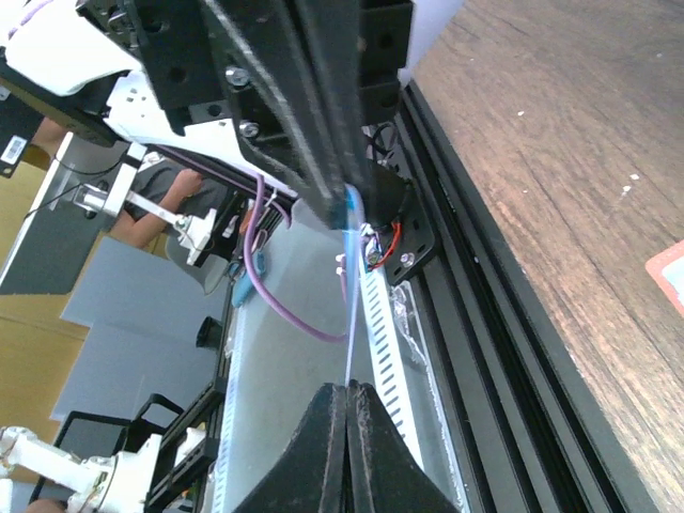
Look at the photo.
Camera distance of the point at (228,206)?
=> 1320 millimeters.
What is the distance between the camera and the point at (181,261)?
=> 1658 millimeters.
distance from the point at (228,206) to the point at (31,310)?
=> 2338 millimeters.
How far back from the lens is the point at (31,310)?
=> 2796 millimeters.
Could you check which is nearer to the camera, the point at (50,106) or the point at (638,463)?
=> The point at (638,463).
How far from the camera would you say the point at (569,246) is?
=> 280 millimeters.
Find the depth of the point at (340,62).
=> 113 millimeters.
